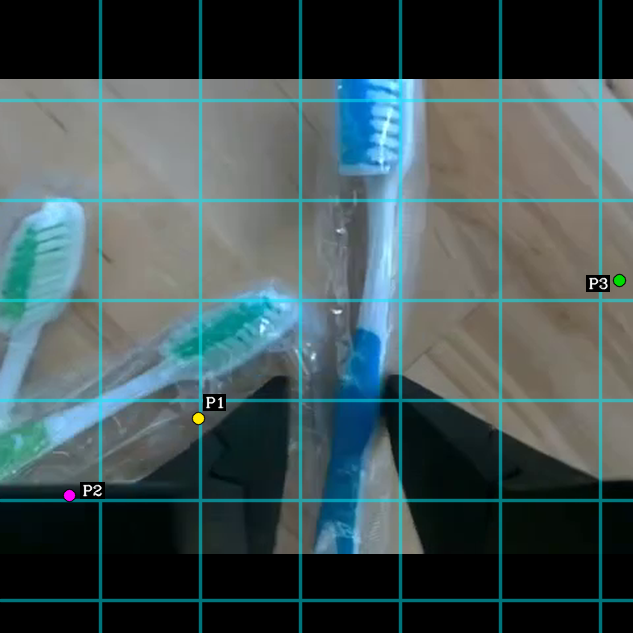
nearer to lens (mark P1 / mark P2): mark P2
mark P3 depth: 10 cm
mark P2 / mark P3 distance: 11 cm
